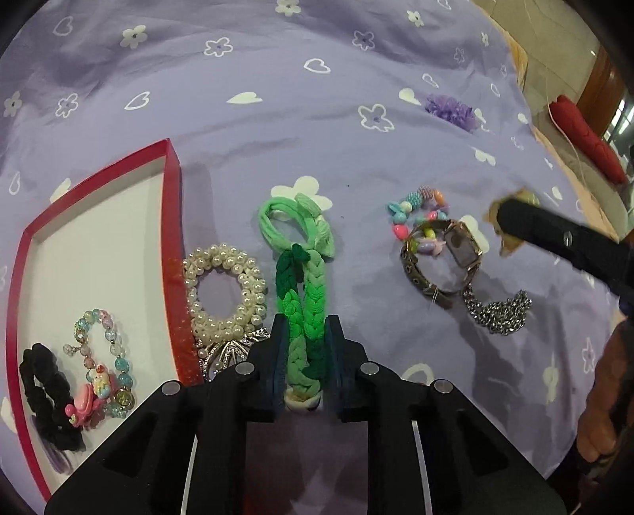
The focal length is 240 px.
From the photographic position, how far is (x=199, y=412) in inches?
2.46

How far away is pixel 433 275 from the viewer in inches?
5.95

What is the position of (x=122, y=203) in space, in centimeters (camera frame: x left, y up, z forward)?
(14.9, 4.6, 15.4)

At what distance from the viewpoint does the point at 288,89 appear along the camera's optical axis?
8.97 inches

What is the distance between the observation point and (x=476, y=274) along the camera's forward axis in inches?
6.09

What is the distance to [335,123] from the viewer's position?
20.9cm

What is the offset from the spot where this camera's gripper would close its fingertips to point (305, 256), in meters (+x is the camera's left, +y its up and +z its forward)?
(0.000, 0.037, 0.000)

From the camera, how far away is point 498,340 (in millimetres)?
129

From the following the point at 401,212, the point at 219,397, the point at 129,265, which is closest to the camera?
the point at 219,397

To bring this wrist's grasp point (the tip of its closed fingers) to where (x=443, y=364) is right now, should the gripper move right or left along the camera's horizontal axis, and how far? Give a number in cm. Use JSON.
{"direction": "right", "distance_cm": 8.3}

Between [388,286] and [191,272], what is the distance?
119mm

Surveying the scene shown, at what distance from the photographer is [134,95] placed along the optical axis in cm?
19.8

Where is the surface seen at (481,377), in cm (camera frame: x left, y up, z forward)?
(-11.5, -7.7, 11.6)

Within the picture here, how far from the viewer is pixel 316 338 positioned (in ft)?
0.36

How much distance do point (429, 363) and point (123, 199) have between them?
9.89 inches

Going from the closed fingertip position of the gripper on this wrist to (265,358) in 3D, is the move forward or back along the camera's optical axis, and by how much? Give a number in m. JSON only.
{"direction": "back", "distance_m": 0.045}

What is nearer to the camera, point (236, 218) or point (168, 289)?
point (168, 289)

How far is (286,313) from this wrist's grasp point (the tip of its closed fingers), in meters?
0.02

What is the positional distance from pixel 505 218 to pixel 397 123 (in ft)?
0.64

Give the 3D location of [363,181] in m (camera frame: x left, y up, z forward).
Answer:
(-0.045, 0.061, 0.180)

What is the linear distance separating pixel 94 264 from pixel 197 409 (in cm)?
14.7

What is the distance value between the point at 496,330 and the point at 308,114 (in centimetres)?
24.8

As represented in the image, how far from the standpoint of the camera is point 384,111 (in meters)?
0.23

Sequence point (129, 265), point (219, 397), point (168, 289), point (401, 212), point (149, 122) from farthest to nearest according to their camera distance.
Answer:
point (149, 122) → point (401, 212) → point (129, 265) → point (168, 289) → point (219, 397)

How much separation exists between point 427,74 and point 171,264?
1.715 feet

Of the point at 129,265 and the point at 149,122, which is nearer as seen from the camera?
the point at 129,265

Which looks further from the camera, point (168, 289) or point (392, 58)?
point (392, 58)
